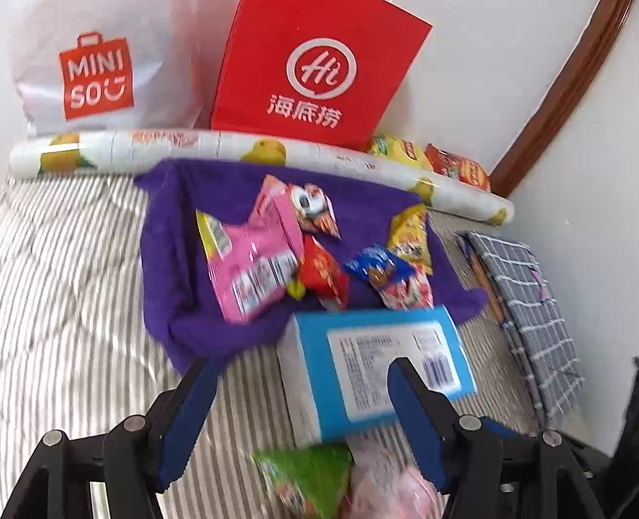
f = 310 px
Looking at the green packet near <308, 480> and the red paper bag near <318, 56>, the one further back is the red paper bag.
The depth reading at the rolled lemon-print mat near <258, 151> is 13 inches.
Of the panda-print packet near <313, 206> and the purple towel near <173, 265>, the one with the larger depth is the panda-print packet.
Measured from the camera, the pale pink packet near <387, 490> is 7 inches away.
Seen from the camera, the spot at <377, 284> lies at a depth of 12 inches.
